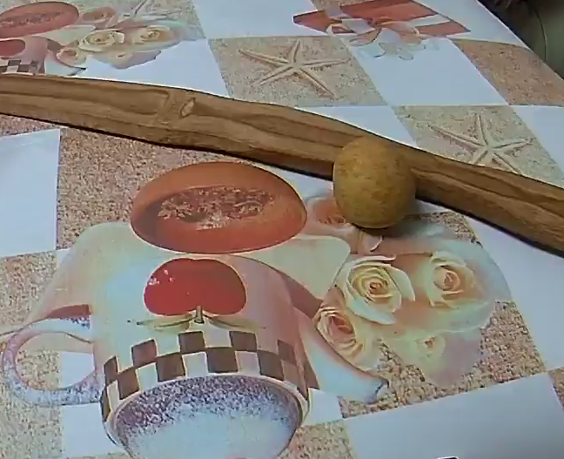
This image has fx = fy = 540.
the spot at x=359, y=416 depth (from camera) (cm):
12.2
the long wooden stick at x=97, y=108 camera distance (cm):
18.0
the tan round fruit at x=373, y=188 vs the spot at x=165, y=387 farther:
tan round fruit at x=373, y=188
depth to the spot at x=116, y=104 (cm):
18.2
